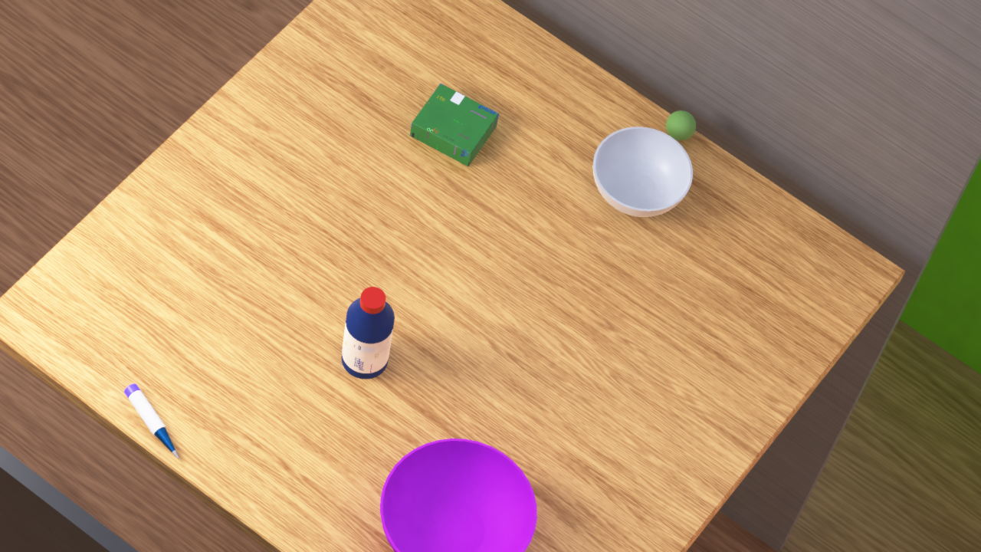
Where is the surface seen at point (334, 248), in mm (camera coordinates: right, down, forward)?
(-198, -36, 3108)

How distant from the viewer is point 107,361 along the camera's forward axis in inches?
117.67

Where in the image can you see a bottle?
(368, 334)

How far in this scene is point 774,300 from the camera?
314.1 centimetres

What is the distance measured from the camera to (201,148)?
10.379 ft

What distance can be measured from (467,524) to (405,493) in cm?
8.3

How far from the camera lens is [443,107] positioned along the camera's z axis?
3200mm

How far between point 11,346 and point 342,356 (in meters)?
0.40

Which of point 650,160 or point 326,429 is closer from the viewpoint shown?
point 326,429

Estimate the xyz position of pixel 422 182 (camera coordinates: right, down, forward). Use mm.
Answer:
(-88, -121, 3174)

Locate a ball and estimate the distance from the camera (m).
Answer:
(680, 125), 3.223 m

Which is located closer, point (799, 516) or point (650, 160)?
point (650, 160)

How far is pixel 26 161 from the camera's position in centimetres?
424.2

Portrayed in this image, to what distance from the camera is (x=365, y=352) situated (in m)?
2.96

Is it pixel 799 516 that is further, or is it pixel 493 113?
pixel 799 516

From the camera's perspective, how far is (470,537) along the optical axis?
291.7cm

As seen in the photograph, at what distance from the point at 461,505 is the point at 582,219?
1.467 ft

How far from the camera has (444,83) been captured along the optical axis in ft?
10.69
